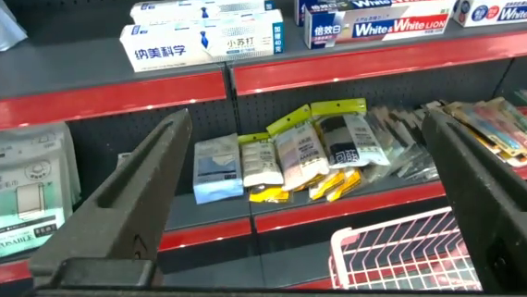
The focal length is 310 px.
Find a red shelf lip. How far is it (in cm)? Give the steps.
Position in the image: (306, 71)
Edge pixels: (405, 45), (409, 72)
Apparent size = √((409 - 405)² + (72 - 45)²) = 27 px
Real size ≈ 4.1 cm
Distance from the camera = focal length · real size / apparent size = 310 · 4.1 / 27 = 47.1 cm
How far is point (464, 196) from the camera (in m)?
0.10
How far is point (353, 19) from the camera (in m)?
0.43
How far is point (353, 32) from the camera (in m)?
0.45
